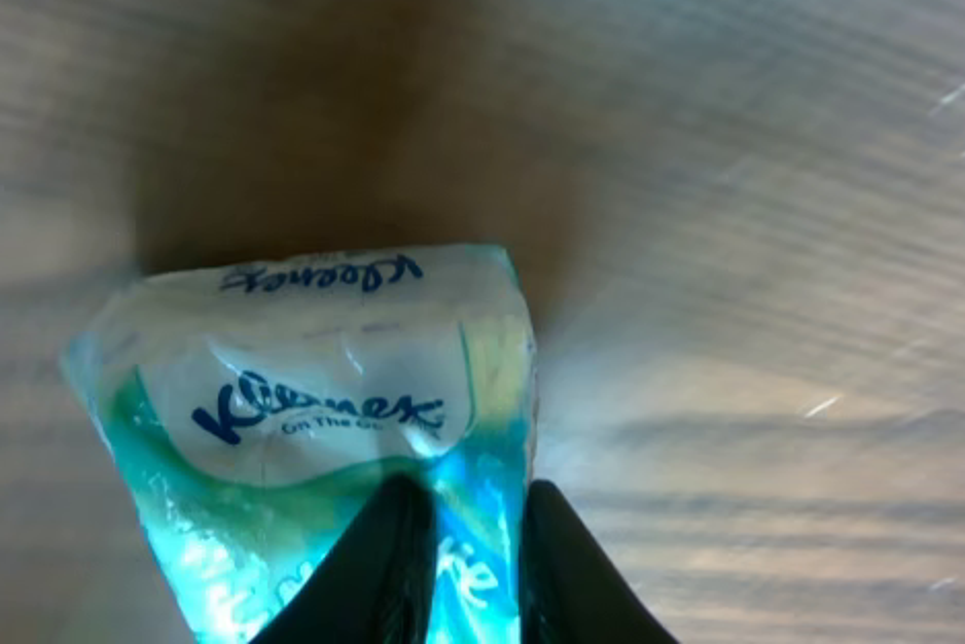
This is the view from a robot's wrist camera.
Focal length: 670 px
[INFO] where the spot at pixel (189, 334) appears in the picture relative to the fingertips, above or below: above
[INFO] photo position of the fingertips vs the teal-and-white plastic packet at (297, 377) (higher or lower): lower
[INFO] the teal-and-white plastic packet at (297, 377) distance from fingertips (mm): 33
